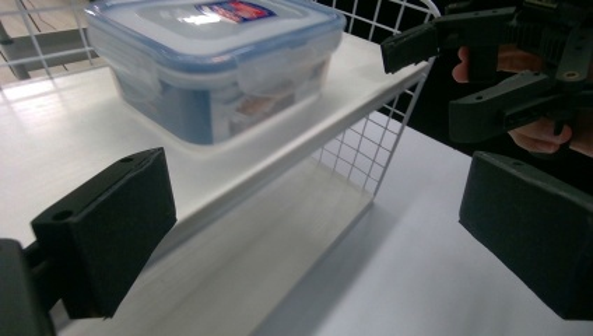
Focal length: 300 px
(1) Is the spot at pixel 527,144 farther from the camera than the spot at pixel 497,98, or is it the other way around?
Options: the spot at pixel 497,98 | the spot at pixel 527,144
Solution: the spot at pixel 527,144
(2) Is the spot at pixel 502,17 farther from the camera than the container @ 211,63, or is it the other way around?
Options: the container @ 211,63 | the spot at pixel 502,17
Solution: the spot at pixel 502,17
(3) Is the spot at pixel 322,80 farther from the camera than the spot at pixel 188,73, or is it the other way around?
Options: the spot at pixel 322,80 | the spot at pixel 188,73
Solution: the spot at pixel 322,80
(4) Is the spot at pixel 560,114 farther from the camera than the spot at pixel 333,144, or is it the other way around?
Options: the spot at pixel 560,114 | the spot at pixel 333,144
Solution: the spot at pixel 333,144
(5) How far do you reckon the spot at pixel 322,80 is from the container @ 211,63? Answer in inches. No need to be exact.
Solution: 4 inches
